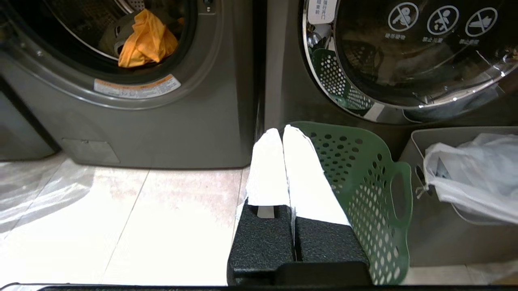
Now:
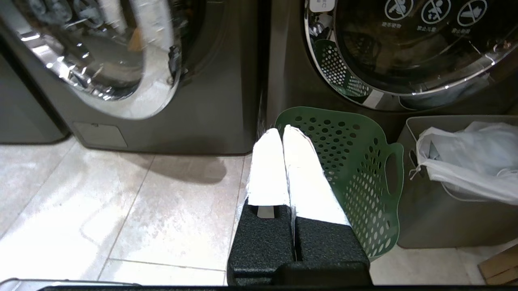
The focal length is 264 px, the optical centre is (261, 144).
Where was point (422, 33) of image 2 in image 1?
[427, 43]
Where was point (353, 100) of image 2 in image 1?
[354, 113]
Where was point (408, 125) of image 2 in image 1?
[414, 140]
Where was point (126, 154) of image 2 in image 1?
[119, 170]
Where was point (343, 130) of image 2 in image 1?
[345, 145]
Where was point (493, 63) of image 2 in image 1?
[502, 74]
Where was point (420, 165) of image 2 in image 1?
[428, 185]
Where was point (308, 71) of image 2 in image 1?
[307, 84]
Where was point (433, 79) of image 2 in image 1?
[439, 90]
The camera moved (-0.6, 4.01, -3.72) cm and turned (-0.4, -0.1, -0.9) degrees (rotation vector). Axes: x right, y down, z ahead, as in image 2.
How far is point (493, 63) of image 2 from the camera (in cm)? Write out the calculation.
In image 1: (502, 74)
Lens distortion: small
Corrected for the turn = (502, 74) rotated by (0.4, 0.1, 0.9) degrees = (504, 76)
Shift in y = 76 - 63 = 13 px
Pixels from centre = 76 - 144 = -68 px
Depth = (focal length × move down - pixels from centre × move ahead) / shift = (264 × 4.01 - (-68) × (-3.72)) / 13 = (1058.64 - 252.96) / 13 = 805.68 / 13 = 62.0 cm
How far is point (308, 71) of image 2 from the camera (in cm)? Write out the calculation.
In image 1: (307, 84)
Lens distortion: small
Corrected for the turn = (307, 84) rotated by (0.4, 0.1, 0.9) degrees = (309, 83)
Shift in y = 83 - 71 = 12 px
Pixels from centre = 83 - 144 = -61 px
Depth = (focal length × move down - pixels from centre × move ahead) / shift = (264 × 4.01 - (-61) × (-3.72)) / 12 = (1058.64 - 226.92) / 12 = 831.72 / 12 = 69.3 cm
